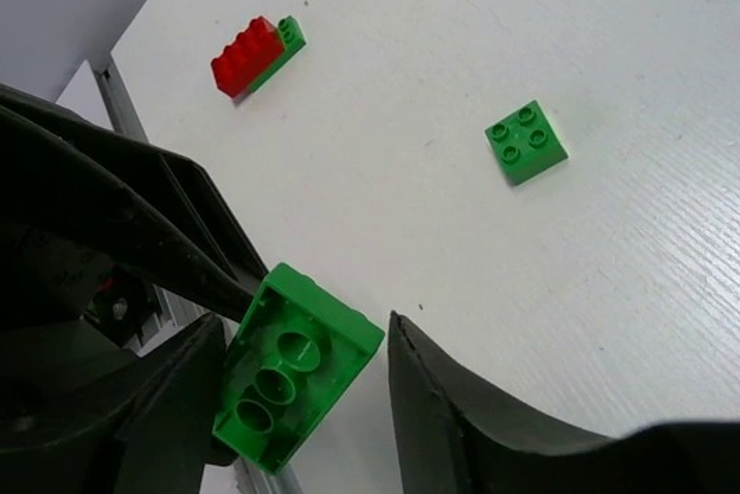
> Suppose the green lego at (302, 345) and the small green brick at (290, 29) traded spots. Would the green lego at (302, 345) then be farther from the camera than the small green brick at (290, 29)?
Yes
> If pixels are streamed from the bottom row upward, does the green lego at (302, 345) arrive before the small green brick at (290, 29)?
Yes
